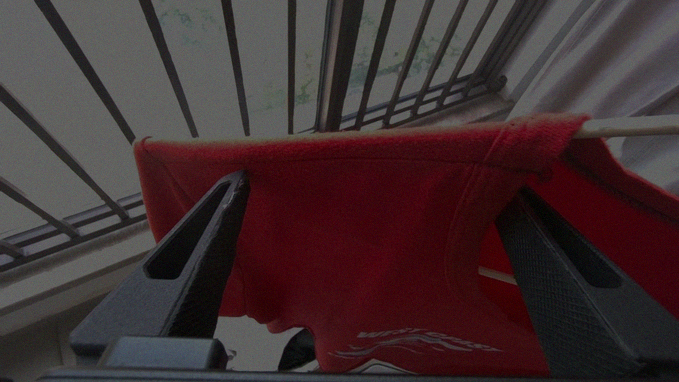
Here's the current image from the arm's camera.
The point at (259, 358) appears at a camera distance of 85.6 cm.
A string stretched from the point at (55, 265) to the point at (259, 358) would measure 63.3 cm.
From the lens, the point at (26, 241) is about 91.7 cm away.
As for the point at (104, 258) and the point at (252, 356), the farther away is the point at (104, 258).
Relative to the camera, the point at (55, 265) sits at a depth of 95.6 cm.
